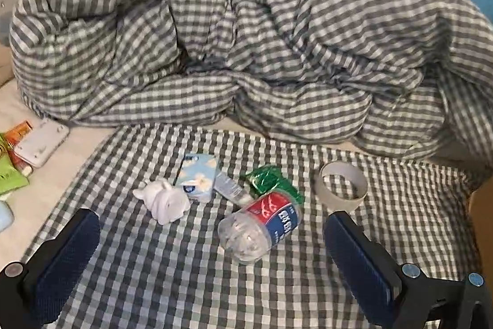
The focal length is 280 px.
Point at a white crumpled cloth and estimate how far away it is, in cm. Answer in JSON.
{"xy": [165, 202], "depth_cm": 32.5}
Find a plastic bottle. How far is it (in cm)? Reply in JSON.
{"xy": [260, 225], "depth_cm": 28.0}
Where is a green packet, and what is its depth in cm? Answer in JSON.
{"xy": [269, 181], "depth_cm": 38.1}
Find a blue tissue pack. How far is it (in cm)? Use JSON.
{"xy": [198, 177], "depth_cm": 37.9}
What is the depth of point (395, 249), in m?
0.30
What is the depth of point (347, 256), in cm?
8.6
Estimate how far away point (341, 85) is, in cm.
44.0
